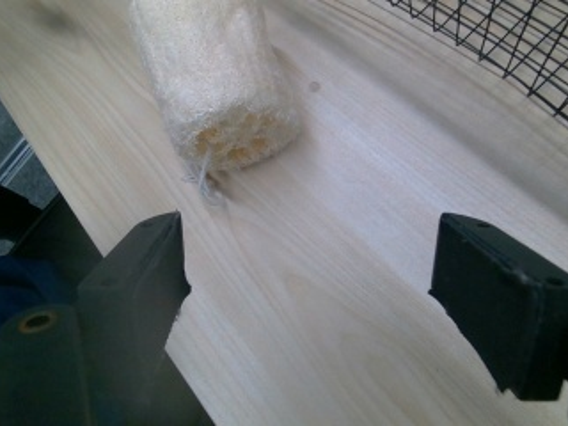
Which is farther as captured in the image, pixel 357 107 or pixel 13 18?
pixel 13 18

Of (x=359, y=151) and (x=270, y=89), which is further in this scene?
(x=359, y=151)

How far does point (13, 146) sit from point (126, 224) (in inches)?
49.93

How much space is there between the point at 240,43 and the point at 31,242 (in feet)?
1.391

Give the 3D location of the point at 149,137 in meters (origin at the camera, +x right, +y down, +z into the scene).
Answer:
(-0.081, -0.046, 0.232)

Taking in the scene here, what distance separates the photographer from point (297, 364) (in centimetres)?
17.3

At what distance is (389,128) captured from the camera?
0.605ft

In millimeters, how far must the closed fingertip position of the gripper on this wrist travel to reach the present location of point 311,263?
71

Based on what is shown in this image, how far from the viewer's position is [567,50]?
16.8cm

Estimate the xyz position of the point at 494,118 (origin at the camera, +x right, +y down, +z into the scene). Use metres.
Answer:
(0.092, -0.042, 0.170)

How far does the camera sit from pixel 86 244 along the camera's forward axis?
308mm

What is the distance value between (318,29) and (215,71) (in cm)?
8.6

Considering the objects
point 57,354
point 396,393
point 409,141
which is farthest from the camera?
point 409,141

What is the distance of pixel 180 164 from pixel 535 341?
19.0 centimetres

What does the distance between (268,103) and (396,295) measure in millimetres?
97

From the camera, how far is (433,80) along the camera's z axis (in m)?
0.183

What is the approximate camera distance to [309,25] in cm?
21.2

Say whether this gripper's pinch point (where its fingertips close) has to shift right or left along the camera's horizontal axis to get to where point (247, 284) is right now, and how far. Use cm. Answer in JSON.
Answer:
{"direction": "left", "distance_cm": 2.4}

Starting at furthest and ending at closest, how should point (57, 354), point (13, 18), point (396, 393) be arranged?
point (13, 18)
point (396, 393)
point (57, 354)

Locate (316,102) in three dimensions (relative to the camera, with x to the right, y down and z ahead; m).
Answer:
(0.017, -0.057, 0.200)

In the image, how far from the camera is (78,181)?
0.242m

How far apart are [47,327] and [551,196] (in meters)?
0.176

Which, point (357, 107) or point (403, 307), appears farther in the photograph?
point (357, 107)

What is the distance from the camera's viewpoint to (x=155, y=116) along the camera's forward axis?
23.4cm

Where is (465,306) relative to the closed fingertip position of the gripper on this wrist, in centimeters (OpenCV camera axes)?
(3.5, 1.5, -2.5)

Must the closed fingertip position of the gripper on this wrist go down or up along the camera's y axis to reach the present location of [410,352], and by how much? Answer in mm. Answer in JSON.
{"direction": "down", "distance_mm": 51}

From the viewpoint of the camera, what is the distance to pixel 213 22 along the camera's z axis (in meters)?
0.160
